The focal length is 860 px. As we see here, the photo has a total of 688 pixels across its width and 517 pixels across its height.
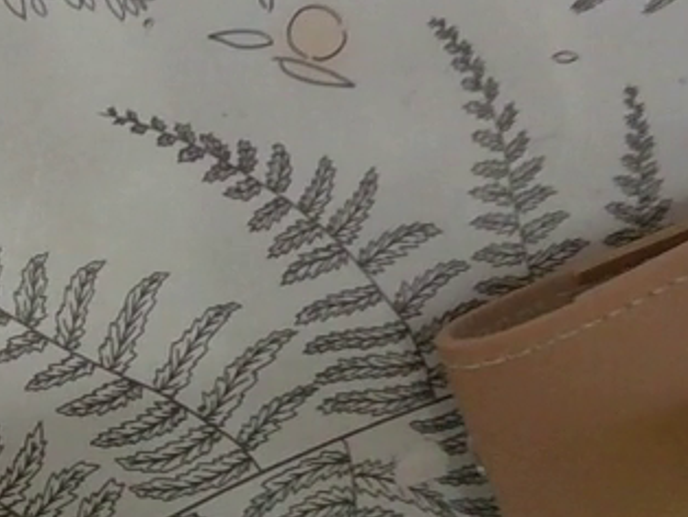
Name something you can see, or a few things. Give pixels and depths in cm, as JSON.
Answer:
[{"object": "card holder", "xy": [675, 388], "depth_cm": 10.6}]

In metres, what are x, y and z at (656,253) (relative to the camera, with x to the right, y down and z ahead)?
(0.042, -0.001, 0.117)

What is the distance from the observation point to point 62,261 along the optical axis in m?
0.106

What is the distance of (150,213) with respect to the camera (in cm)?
10.7

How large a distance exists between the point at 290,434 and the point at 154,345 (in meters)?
0.021

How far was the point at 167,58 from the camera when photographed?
0.105m

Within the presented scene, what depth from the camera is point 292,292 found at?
0.365ft

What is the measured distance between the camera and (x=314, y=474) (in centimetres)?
11.5

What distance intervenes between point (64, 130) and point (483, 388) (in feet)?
0.200

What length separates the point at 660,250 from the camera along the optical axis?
117 millimetres

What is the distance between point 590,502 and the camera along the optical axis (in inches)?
4.31

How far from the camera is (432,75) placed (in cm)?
11.1

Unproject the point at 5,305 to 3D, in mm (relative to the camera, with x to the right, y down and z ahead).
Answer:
(-42, 6, 106)

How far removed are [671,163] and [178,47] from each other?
0.068m
